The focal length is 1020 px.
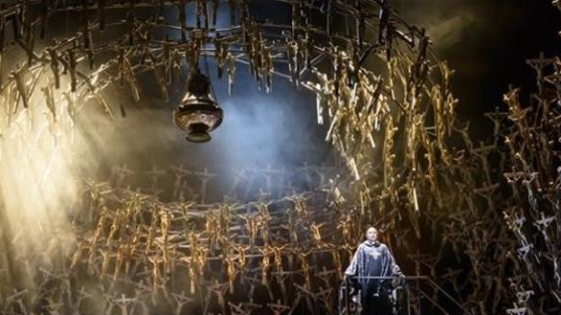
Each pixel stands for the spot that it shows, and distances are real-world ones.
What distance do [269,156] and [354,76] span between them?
1083 cm

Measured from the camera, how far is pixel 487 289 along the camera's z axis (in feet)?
63.8

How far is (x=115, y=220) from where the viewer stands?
20.8 metres

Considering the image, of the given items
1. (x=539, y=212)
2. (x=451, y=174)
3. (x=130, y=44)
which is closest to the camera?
(x=130, y=44)

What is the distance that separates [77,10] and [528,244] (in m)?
8.41

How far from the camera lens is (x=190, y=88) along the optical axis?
1154cm

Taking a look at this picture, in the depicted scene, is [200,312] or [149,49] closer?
[149,49]

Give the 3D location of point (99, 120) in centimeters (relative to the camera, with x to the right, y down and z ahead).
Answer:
(-382, -79, 2127)

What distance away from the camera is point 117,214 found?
20.7 m

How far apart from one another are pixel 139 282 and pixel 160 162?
271 centimetres

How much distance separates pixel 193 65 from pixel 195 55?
0.39 ft

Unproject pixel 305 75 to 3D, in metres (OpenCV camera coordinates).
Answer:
(0.45, -1.48, 18.52)

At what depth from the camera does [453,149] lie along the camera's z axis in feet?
63.4

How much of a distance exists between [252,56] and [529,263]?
23.9 ft

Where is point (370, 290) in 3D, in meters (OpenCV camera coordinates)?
(1.39, 2.06, 15.73)

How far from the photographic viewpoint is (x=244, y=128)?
71.2 feet

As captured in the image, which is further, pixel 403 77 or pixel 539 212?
pixel 539 212

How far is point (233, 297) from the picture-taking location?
22419 millimetres

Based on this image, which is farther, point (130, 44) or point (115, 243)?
point (115, 243)

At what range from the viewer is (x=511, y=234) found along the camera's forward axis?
17937mm

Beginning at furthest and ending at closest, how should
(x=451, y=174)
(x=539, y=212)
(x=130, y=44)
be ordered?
(x=451, y=174), (x=539, y=212), (x=130, y=44)

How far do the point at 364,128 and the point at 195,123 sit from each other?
6.25 ft

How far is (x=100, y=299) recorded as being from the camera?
2198 cm
